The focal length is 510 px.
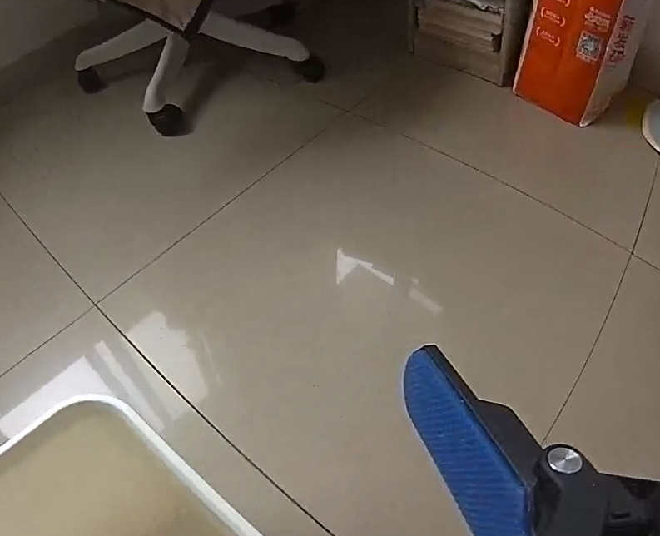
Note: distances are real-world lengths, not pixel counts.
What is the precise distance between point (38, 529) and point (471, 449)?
390 millimetres

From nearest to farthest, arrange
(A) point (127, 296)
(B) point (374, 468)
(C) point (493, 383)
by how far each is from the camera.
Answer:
1. (B) point (374, 468)
2. (C) point (493, 383)
3. (A) point (127, 296)

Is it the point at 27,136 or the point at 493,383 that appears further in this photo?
the point at 27,136

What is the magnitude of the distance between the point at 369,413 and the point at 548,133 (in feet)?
2.134

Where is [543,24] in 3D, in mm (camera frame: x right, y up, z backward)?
(433, 435, -844)

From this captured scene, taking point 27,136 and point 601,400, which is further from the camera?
point 27,136

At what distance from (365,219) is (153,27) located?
0.688m

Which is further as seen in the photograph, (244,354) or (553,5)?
(553,5)

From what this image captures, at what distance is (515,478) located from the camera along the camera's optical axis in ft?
0.251

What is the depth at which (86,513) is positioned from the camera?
1.181 feet

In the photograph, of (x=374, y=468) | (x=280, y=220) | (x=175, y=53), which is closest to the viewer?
(x=374, y=468)

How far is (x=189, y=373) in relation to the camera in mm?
634

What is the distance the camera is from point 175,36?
0.965 metres

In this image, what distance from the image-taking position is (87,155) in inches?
35.90

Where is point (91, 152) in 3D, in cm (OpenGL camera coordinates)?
(-46.6, 22.6, -91.5)

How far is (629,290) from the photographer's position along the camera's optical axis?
691 millimetres

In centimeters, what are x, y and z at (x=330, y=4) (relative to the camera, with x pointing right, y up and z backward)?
(3.0, 72.3, -130.2)

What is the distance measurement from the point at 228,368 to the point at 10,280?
40.6 cm

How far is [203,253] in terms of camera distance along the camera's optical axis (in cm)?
75.7

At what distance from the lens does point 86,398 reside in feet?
1.043

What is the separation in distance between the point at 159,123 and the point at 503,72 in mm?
720

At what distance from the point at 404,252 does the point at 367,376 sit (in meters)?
0.205

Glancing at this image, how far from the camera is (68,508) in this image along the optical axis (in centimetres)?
34.2
